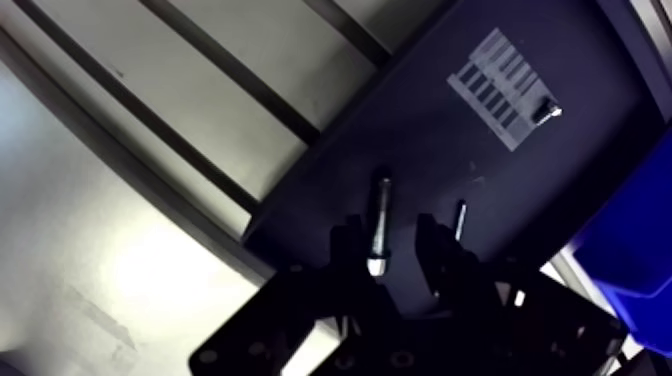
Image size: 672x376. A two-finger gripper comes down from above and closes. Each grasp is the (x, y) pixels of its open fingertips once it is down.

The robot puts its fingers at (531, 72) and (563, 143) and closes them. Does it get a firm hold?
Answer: Yes

